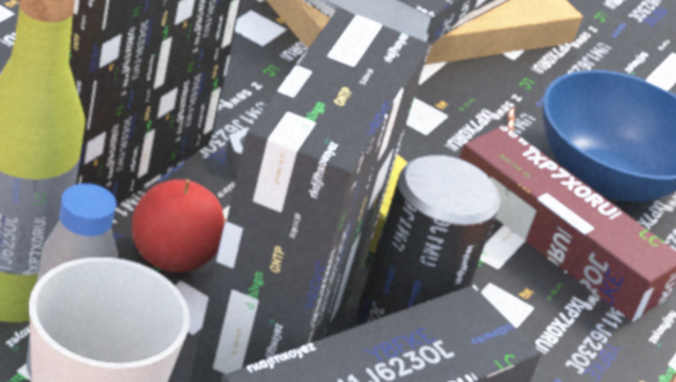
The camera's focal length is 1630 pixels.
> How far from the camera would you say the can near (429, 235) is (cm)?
99.9 cm
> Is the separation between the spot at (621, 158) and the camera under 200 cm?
yes
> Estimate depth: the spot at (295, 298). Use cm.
93.4 cm
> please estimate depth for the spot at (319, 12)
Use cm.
131.7 cm
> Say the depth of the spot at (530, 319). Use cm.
112.0 cm
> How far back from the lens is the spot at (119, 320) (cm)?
92.7 cm
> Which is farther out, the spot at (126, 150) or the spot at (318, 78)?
the spot at (126, 150)
